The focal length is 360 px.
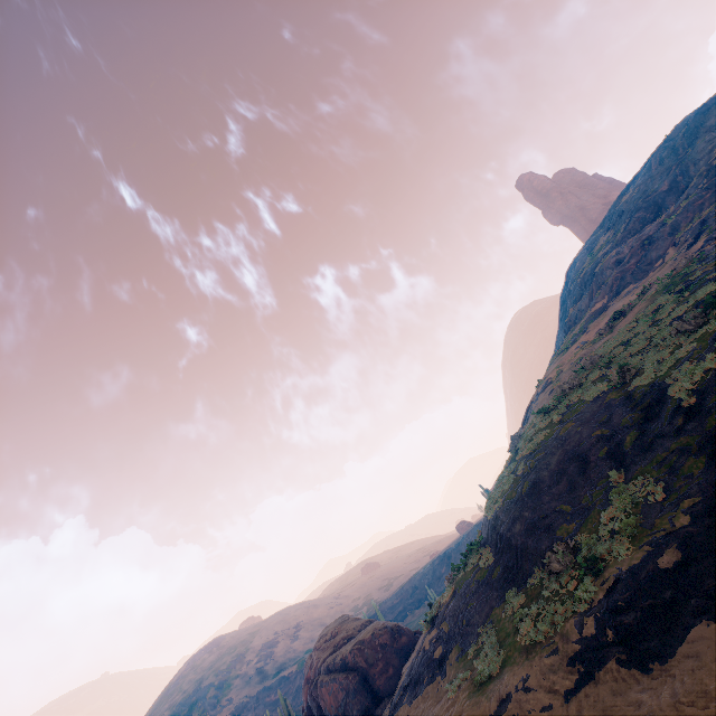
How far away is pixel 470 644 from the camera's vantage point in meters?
12.4

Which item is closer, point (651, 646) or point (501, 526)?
point (651, 646)

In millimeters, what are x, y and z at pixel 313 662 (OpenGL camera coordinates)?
(-2712, -18708, -21969)

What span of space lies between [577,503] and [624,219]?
142 feet

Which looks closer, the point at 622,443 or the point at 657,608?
the point at 657,608

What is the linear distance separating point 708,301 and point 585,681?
13673 millimetres

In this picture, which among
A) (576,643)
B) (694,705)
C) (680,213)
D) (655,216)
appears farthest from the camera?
(655,216)

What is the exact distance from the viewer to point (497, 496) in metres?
16.8

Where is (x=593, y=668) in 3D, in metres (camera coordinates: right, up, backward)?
(5.09, -6.71, -7.73)

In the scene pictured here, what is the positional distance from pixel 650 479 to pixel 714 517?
2.07 m

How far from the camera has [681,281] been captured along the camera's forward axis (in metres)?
18.9

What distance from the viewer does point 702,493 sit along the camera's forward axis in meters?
8.58

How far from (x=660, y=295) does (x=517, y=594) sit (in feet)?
58.1

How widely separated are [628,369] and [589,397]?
1.93 meters

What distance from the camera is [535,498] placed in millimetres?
13859

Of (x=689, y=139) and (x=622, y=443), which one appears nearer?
(x=622, y=443)

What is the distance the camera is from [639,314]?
19.7 metres

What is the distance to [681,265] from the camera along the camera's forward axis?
22062 millimetres

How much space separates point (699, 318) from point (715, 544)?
934cm

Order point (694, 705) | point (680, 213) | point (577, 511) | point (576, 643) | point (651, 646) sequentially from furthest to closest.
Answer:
point (680, 213) > point (577, 511) > point (576, 643) > point (651, 646) > point (694, 705)

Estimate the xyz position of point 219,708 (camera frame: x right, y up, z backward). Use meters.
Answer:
(-21.49, -54.56, -55.69)

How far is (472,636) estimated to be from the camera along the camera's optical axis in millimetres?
12555

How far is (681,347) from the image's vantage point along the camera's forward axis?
43.2 feet
